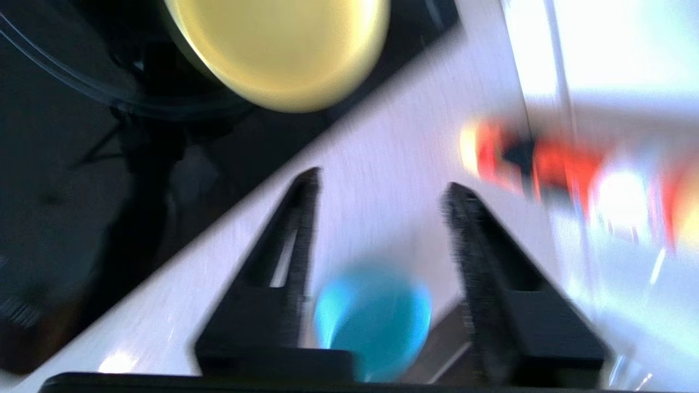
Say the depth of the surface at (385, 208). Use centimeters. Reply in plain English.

Looking through the camera, the surface at (385, 208) is about 34.7 cm away.

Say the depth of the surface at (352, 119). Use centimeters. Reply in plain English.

Looking through the camera, the surface at (352, 119) is about 30.3 cm away.

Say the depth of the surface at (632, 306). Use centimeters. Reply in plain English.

Looking through the camera, the surface at (632, 306) is about 52.5 cm away.

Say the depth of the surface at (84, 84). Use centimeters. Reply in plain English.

Looking through the camera, the surface at (84, 84) is about 21.6 cm away.

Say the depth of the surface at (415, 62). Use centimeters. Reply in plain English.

Looking through the camera, the surface at (415, 62) is about 31.4 cm away.

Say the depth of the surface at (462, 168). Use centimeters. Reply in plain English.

Looking through the camera, the surface at (462, 168) is about 37.6 cm away.

